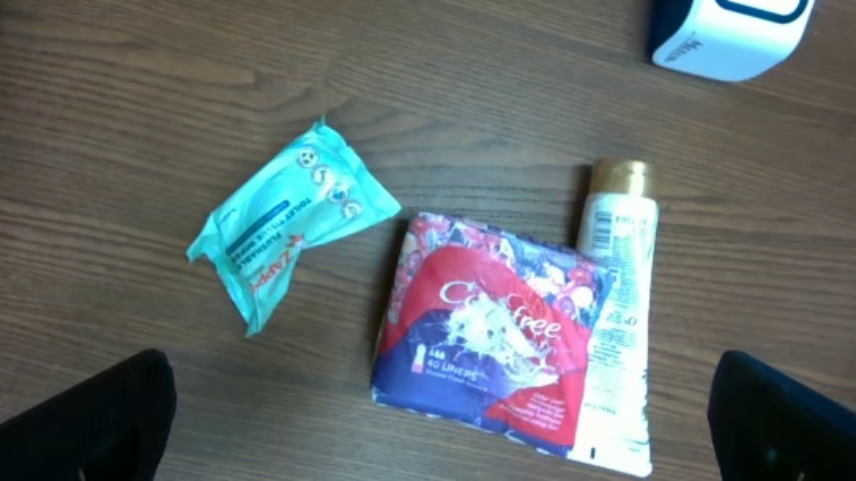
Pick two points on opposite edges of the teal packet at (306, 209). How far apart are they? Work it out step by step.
Actual size ≈ 12.0 cm
Endpoints: (223, 281), (362, 162)
Size in the image = √((362 − 223)² + (281 − 162)²) = 183 px
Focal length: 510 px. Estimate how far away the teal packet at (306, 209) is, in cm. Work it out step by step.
Distance from the camera = focal length × actual size / size in the image = 510 × 12.0 / 183 = 33.4 cm
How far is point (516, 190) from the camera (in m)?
0.381
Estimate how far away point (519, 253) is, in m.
0.313
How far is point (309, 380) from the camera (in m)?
0.346
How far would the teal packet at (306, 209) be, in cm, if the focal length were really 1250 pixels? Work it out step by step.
Distance from the camera = focal length × actual size / size in the image = 1250 × 12.0 / 183 = 82.0 cm
